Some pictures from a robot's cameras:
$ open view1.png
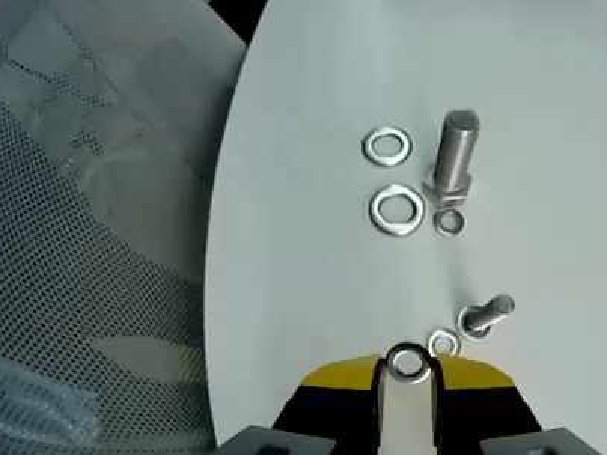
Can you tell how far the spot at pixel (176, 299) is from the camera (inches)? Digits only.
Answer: 9.2
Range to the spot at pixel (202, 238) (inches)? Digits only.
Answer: 11.0
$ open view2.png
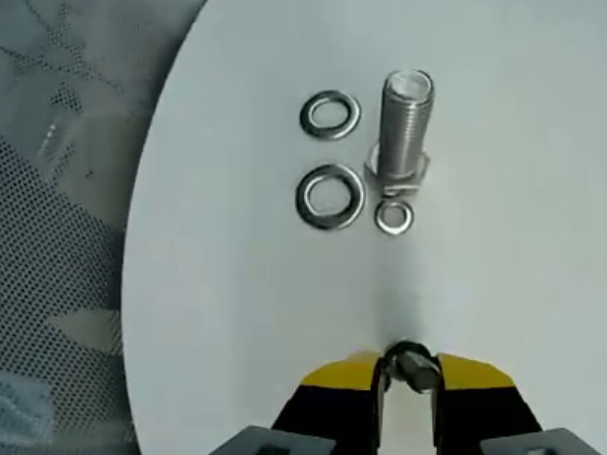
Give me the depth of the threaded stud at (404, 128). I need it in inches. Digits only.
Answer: 4.3
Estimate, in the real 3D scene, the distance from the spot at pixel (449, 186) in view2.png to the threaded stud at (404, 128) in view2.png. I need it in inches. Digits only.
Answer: 2.3
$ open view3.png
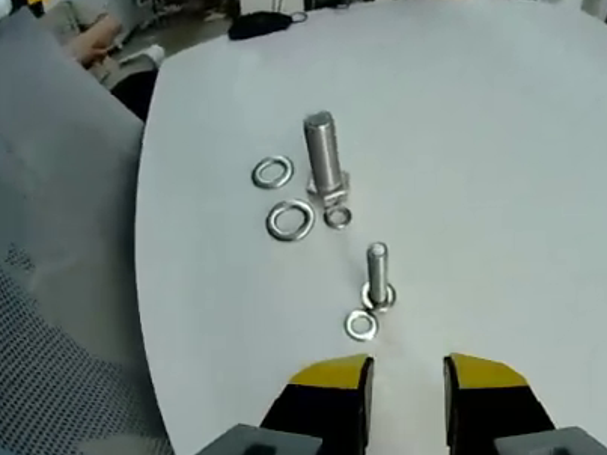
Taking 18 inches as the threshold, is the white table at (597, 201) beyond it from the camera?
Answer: No.
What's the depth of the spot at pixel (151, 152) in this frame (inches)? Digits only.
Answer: 12.8
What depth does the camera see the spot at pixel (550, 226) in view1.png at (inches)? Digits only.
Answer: 6.4
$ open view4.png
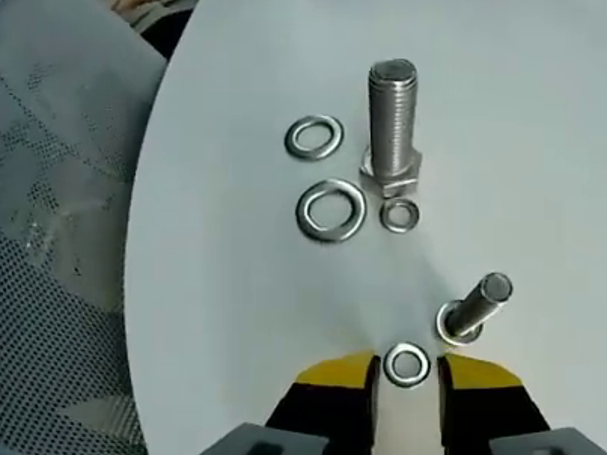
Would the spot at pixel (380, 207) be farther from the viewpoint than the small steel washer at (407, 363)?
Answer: Yes.
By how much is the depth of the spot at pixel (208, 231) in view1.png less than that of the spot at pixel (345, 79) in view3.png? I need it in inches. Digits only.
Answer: 3.9
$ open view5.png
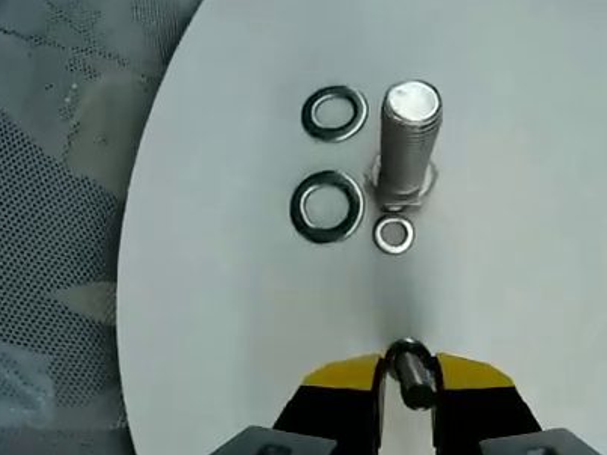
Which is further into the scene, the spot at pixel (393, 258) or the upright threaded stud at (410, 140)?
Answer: spot at pixel (393, 258)
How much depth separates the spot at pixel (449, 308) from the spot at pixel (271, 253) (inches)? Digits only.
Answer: 1.0
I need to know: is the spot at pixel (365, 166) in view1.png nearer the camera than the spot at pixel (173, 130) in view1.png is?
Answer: Yes.
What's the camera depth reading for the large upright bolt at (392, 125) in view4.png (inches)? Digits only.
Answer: 4.7
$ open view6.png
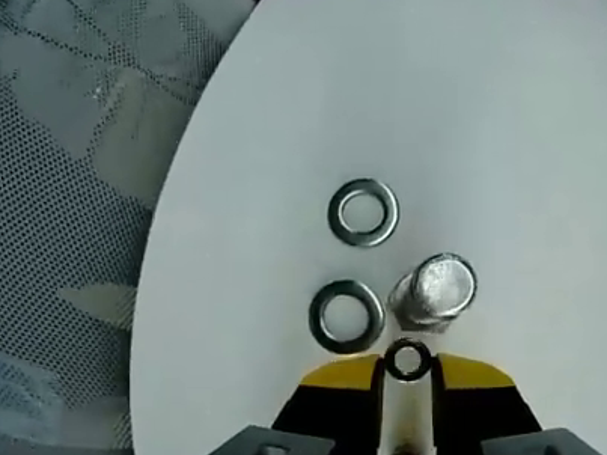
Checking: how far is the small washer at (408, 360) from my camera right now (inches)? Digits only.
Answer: 4.9
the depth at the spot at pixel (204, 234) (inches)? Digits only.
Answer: 7.3
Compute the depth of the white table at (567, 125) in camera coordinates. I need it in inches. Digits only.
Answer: 5.7
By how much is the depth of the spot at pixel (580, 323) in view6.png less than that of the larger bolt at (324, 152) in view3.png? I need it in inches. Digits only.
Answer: 3.3
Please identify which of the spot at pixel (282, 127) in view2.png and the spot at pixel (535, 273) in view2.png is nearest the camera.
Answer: spot at pixel (535, 273) in view2.png
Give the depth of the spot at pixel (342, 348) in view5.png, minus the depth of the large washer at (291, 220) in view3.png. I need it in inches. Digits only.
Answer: -3.6
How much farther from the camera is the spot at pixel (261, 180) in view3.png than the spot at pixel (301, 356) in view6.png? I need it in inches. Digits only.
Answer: 4.2
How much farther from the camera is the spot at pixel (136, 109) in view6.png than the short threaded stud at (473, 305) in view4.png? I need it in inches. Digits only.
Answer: 5.4
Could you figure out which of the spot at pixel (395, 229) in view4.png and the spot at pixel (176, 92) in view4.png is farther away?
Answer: spot at pixel (176, 92) in view4.png
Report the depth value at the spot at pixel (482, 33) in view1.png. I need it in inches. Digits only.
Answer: 10.3
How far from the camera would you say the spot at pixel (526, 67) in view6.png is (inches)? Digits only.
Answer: 6.5
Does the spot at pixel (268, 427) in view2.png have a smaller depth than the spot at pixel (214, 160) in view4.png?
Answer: Yes.
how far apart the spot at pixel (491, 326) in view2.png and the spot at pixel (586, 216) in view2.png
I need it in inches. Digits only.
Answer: 3.5
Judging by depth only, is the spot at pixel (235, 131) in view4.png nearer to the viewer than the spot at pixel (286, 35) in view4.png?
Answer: Yes.
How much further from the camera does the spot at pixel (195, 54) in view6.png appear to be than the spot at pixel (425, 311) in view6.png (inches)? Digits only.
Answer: 6.4
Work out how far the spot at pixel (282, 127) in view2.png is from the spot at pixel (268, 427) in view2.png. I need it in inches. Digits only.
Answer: 6.5
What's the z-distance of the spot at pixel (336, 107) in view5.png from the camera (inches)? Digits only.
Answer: 6.6
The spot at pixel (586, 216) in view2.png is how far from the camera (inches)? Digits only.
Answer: 5.0
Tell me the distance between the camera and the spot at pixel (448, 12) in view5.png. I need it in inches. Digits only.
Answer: 6.8
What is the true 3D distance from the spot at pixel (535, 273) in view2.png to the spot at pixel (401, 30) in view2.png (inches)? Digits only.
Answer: 7.5
